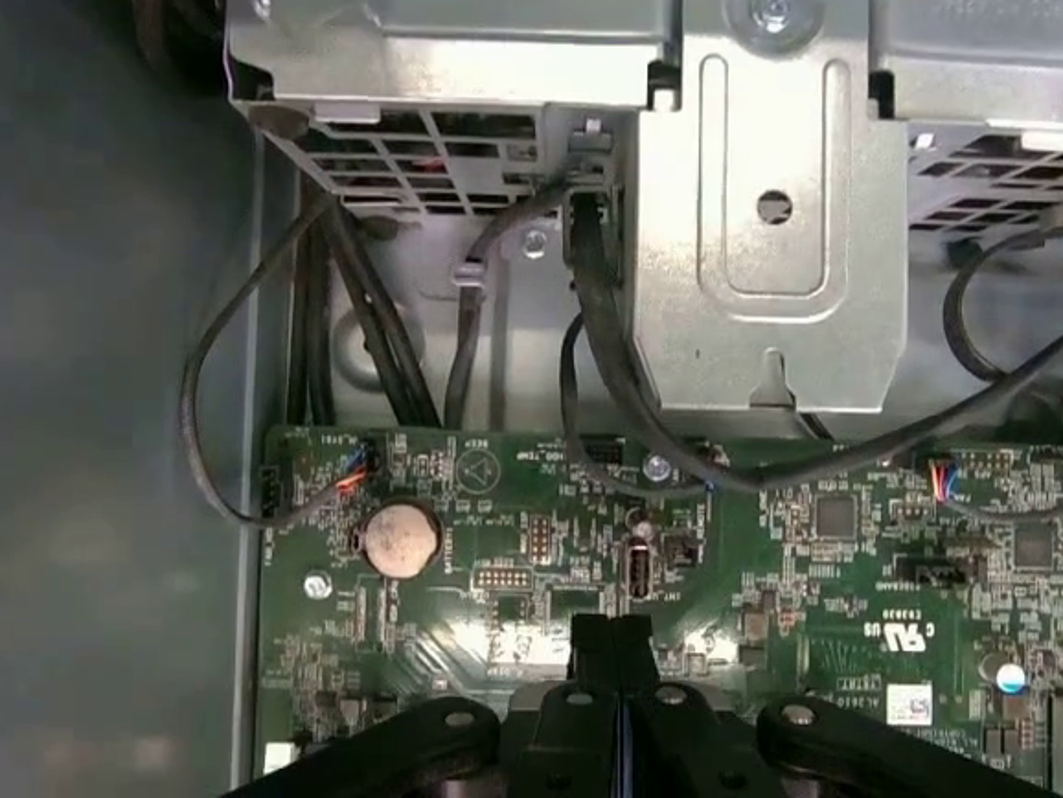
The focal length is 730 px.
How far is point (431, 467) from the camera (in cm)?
20.5
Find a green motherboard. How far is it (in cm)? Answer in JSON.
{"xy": [868, 559], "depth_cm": 20.7}
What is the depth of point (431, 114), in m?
0.14
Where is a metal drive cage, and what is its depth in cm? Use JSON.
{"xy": [767, 192], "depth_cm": 12.8}
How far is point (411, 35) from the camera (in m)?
0.13
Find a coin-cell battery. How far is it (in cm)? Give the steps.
Pixel: (400, 543)
Endpoints: (373, 566), (429, 510)
Size in pixels = sqrt((429 - 373)^2 + (566 - 510)^2) = 79 px
Physical size ≈ 2.1 cm
Distance = focal length * physical size / size in pixels = 730 * 2.1 / 79 = 19.4 cm
